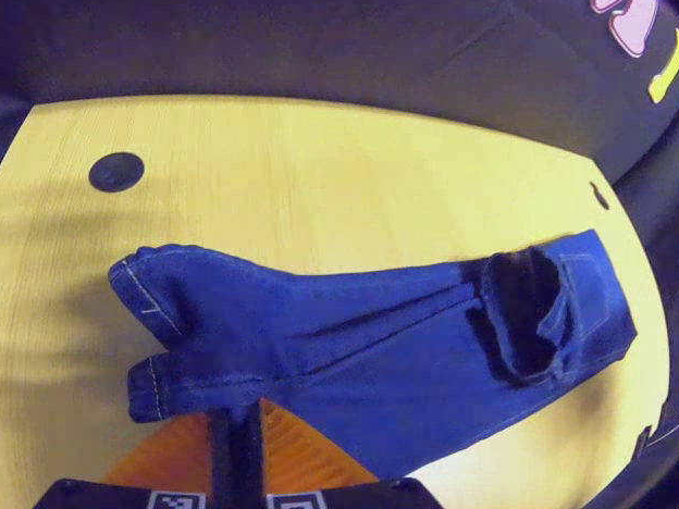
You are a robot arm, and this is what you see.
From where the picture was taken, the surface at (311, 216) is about 32 cm away.
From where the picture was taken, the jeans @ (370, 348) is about 25 cm away.
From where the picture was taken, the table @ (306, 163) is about 35 cm away.
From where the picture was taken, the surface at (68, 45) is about 18 cm away.
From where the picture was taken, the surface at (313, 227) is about 32 cm away.
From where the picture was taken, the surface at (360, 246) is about 33 cm away.
